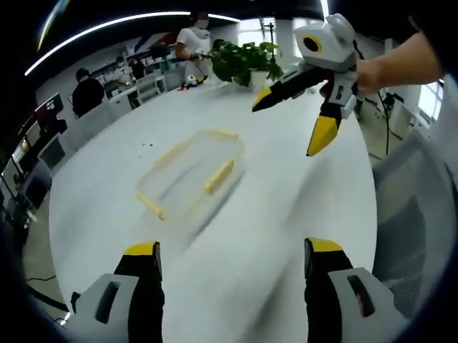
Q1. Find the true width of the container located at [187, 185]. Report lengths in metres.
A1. roughly 0.128 metres

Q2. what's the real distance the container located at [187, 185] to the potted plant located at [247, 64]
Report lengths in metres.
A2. roughly 0.616 metres

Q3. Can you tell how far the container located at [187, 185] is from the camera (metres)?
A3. roughly 0.281 metres

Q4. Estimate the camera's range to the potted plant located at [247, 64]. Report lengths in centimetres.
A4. roughly 57.3 centimetres

